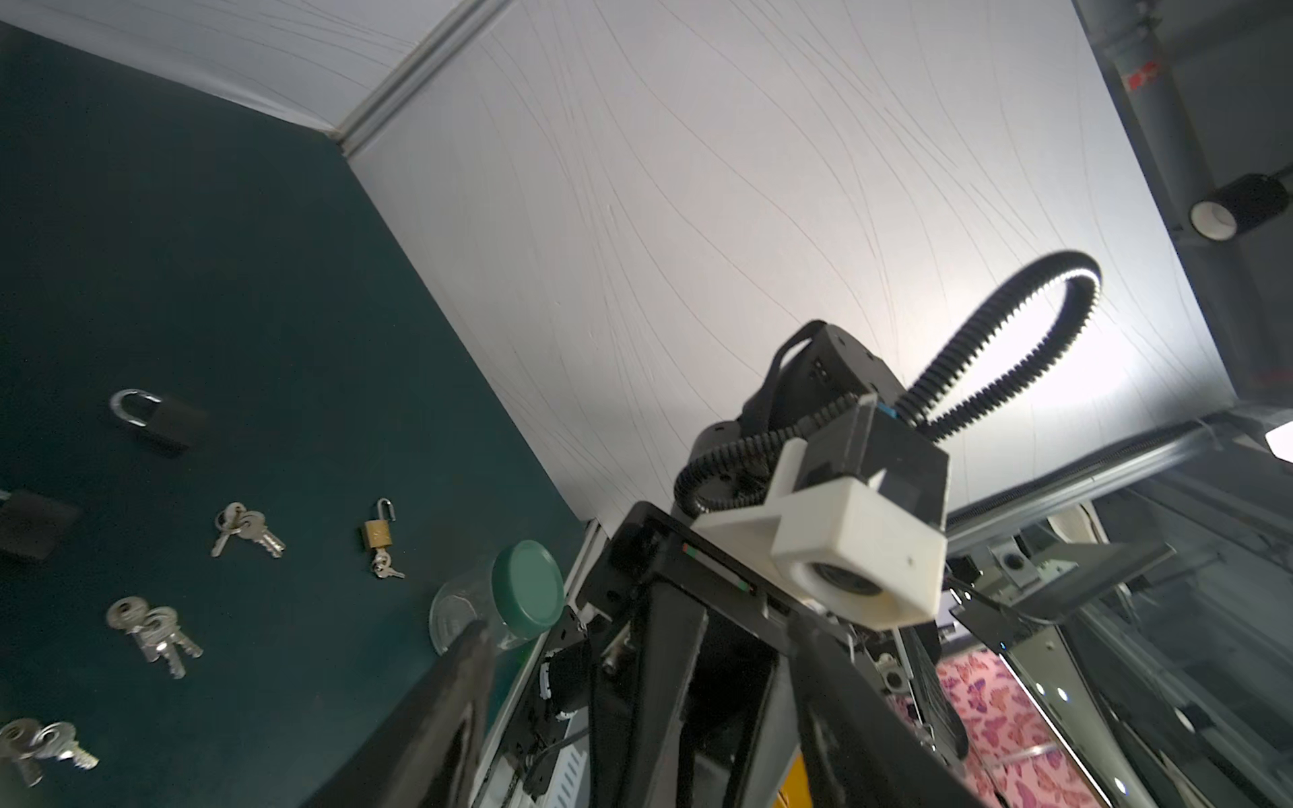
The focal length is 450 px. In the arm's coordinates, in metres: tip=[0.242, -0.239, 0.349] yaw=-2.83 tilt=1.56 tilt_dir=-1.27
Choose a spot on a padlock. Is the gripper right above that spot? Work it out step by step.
Padlock: at (172, 425)
Going straight down, the gripper lands: below the picture
Gap right in the picture ≈ -0.116 m
Gap up in the picture ≈ 0.228 m
Picture right, in the arm's axes = (cos(yaw), sin(yaw)) = (cos(-2.83), sin(-2.83)) = (-0.952, -0.307)
Picture up, in the arm's axes = (-sin(yaw), cos(yaw)) = (0.307, -0.952)
Move = gap right · picture right + gap up · picture up = -0.116 · (-0.952, -0.307) + 0.228 · (0.307, -0.952) = (0.180, -0.181) m
Goal = tip + move = (0.242, -0.239) + (0.180, -0.181) = (0.422, -0.420) m
Distance to move = √(0.180² + (-0.181)²) = 0.255 m
Lined up (within 0.02 m)? 0.255 ≥ 0.02, so no
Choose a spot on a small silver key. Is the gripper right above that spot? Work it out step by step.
Small silver key: at (258, 534)
Going straight down, the gripper lands: below the picture
Gap right in the picture ≈ -0.022 m
Gap up in the picture ≈ 0.209 m
Picture right, in the arm's axes = (cos(yaw), sin(yaw)) = (cos(-2.83), sin(-2.83)) = (-0.952, -0.307)
Picture up, in the arm's axes = (-sin(yaw), cos(yaw)) = (0.307, -0.952)
Move = gap right · picture right + gap up · picture up = -0.022 · (-0.952, -0.307) + 0.209 · (0.307, -0.952) = (0.085, -0.192) m
Goal = tip + move = (0.242, -0.239) + (0.085, -0.192) = (0.327, -0.431) m
Distance to move = √(0.085² + (-0.192)²) = 0.210 m
Lined up (within 0.02 m)? 0.210 ≥ 0.02, so no
